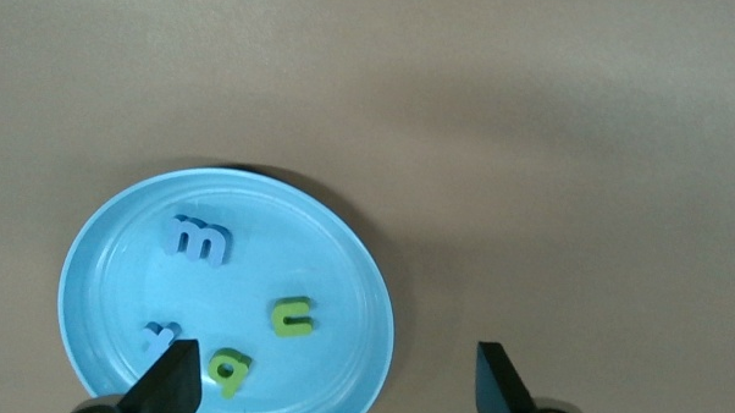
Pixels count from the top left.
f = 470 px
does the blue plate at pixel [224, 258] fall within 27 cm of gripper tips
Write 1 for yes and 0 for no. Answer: 1
